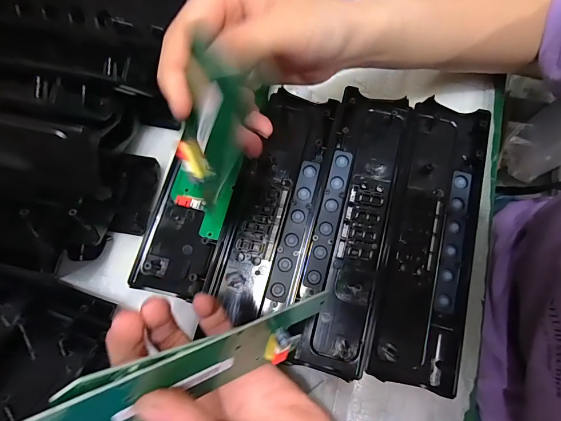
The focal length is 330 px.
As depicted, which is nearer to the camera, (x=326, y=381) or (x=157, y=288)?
(x=326, y=381)

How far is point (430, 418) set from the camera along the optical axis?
24.9 cm

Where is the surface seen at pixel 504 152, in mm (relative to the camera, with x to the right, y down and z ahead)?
(740, -192, 1001)

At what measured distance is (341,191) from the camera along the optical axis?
293mm

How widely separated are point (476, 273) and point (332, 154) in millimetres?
168

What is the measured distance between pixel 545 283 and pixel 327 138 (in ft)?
0.722

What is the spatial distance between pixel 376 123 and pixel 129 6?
223mm

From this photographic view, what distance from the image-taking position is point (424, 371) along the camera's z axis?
250mm

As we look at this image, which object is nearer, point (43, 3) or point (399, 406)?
point (399, 406)

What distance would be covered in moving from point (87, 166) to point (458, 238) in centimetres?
30.9

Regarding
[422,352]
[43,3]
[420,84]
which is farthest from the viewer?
[420,84]

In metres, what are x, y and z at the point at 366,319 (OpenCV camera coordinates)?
(0.073, 0.092, 0.268)

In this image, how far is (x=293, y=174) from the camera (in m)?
0.303

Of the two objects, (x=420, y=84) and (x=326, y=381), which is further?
(x=420, y=84)

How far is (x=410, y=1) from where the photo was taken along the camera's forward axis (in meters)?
0.219

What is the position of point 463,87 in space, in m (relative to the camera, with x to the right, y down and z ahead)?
(0.188, -0.126, 0.315)

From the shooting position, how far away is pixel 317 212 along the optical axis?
290mm

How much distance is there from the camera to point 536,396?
241 mm

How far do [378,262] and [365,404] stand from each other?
0.112 m

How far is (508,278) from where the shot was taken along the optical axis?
0.338 metres

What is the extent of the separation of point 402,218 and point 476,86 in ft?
0.547

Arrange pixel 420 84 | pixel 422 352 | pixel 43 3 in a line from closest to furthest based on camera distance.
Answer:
pixel 422 352 < pixel 43 3 < pixel 420 84

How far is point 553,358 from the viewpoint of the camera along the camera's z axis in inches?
8.91
